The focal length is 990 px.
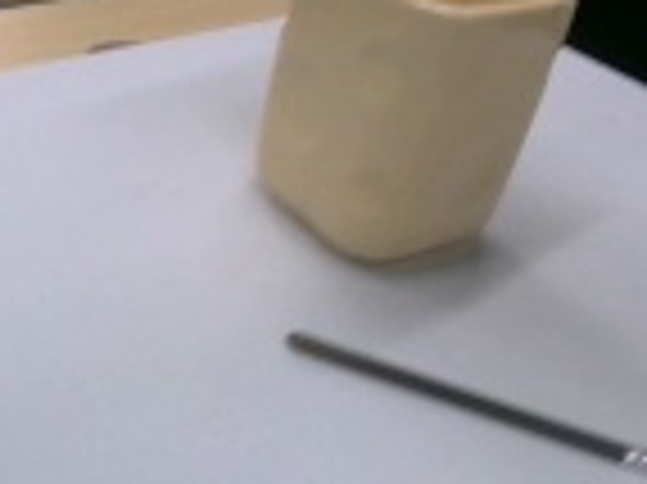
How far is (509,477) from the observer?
0.316 meters

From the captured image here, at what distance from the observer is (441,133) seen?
353 mm

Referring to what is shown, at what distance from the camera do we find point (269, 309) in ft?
1.158

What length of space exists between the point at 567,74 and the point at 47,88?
311 millimetres

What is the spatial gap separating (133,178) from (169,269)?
0.060 meters

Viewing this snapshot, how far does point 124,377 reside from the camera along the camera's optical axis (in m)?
0.308

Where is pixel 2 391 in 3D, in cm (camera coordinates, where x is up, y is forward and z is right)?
(-4.6, 29.0, -9.8)

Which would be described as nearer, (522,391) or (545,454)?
(545,454)

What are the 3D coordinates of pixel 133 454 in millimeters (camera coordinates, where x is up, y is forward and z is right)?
(-62, 284, -56)

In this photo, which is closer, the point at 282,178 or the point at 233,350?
the point at 233,350

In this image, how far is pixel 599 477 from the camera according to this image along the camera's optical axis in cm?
32.7

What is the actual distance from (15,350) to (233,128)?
182mm

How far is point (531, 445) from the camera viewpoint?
0.332 meters

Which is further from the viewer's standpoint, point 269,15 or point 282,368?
point 269,15

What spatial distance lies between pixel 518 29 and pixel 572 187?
0.503ft

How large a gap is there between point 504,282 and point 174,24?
0.285 metres

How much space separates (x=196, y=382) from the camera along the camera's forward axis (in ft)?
1.031

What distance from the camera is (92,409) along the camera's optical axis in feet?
0.965

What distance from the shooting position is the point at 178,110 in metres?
0.457

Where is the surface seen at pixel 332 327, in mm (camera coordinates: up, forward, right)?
(-30, 354, 2)

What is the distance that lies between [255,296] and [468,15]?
12.1 cm

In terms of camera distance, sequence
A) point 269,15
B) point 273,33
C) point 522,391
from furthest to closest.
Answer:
point 269,15
point 273,33
point 522,391

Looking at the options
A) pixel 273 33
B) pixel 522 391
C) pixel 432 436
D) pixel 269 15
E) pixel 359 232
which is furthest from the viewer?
pixel 269 15
